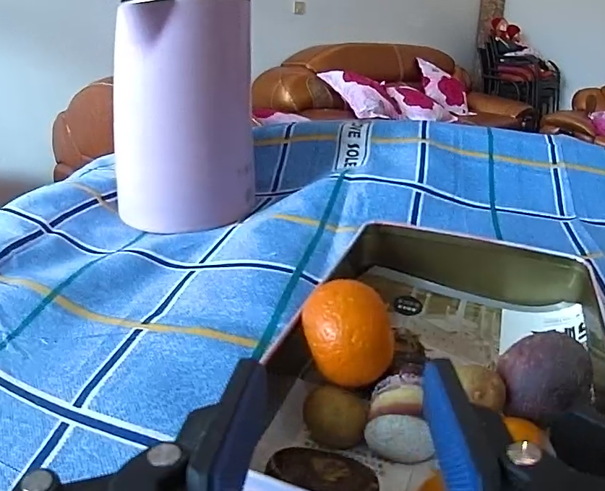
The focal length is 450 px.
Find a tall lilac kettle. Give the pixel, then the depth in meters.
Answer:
(181, 103), 0.338 meters

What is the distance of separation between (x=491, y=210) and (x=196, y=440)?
15.29 inches

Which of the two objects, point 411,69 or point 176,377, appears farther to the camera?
point 411,69

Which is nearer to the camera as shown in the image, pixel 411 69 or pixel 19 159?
pixel 19 159

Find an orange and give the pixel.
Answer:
(347, 331)

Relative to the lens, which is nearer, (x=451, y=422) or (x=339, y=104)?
(x=451, y=422)

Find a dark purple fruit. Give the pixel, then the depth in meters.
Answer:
(546, 375), 0.159 meters

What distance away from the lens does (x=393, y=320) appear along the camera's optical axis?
263 millimetres

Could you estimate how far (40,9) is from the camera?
62.96 inches

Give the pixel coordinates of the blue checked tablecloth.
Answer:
(14, 343)

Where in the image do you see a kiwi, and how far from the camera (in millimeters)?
[335, 416], 173 millimeters

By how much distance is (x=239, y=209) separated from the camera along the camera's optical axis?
15.89 inches

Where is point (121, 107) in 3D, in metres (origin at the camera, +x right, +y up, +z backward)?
(-0.159, 0.120, -0.349)

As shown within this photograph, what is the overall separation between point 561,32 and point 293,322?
456.9 centimetres

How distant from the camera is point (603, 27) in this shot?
3058 mm

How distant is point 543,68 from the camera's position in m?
3.408

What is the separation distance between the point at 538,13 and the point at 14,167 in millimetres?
4500

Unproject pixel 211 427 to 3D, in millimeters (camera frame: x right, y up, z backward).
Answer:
(-20, -39, -88)

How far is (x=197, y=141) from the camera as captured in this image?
1.172 feet

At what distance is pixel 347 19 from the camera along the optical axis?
2.830 meters

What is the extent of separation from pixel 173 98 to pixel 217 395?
23.9 cm

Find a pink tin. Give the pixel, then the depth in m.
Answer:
[470, 243], 0.266 m

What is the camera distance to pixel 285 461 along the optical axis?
0.145 meters
